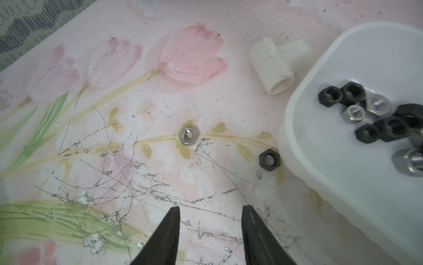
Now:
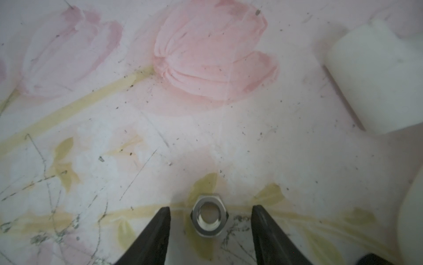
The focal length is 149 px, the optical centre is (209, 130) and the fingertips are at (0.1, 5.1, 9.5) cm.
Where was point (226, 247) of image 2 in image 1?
[196, 152]
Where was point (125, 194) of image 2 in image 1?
[146, 132]
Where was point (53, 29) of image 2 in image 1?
[103, 51]
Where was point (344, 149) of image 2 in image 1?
[259, 104]
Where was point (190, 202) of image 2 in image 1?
[179, 133]
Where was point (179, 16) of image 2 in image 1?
[174, 39]
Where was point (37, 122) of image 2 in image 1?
[98, 100]
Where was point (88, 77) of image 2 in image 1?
[124, 76]
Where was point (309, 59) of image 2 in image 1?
[245, 59]
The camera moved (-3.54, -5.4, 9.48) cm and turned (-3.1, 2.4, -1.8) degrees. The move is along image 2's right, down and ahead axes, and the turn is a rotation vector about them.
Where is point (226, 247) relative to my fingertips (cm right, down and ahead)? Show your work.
Same point in image 1: (196, 152)
Lens distortion: small
With the camera's turn undone = (196, 152) rotated by (3.1, -2.4, 1.8) degrees = (189, 143)
Shift in y = 143 - 247 = -104 px
Pixels from centre = 143 - 130 = 13 px
Depth = (focal length * move down - pixels from centre * move ahead) / shift = (149 * (-5.4) - 13 * 9.48) / (-104) = (-804.6 - 123.24) / (-104) = -927.84 / (-104) = 8.9 cm
Right of the camera ~ 1.0 cm
Down from the camera ~ 6.5 cm
From the fingertips = (right, down, depth) - fingertips = (1.0, 6.5, 8.9) - (0.1, 5.1, 9.5) = (0.9, 1.4, -0.6) cm
Would closing now pinch that exact spot? maybe
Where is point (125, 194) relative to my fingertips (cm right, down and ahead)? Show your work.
Same point in image 1: (146, 132)
Lens distortion: small
With the camera's turn undone = (146, 132) rotated by (3.1, -2.4, 1.8) degrees = (139, 122)
Shift in y = 122 - 194 = -72 px
Pixels from centre = 122 - 130 = -8 px
Depth = (focal length * move down - pixels from centre * move ahead) / shift = (149 * (-5.4) - (-8) * 9.48) / (-72) = (-804.6 - (-75.84)) / (-72) = -728.76 / (-72) = 10.1 cm
Right of the camera ~ -5.7 cm
Down from the camera ~ 4.1 cm
From the fingertips = (right, down, depth) - fingertips = (-5.7, 4.1, 10.1) - (0.1, 5.1, 9.5) = (-5.8, -1.0, 0.6) cm
Would closing now pinch that exact spot? no
